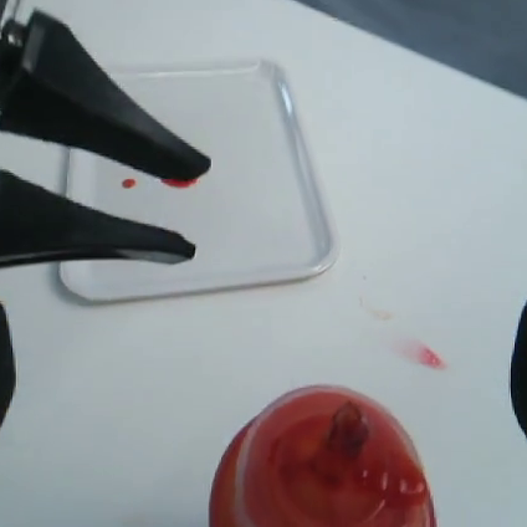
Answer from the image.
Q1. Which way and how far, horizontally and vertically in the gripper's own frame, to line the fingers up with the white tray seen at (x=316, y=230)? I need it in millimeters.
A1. The gripper should go 53 mm to the right and 115 mm down.

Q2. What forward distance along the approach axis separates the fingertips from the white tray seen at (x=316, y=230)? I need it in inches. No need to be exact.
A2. 14 in ahead.

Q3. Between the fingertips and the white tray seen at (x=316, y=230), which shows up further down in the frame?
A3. The fingertips are further down in the frame.

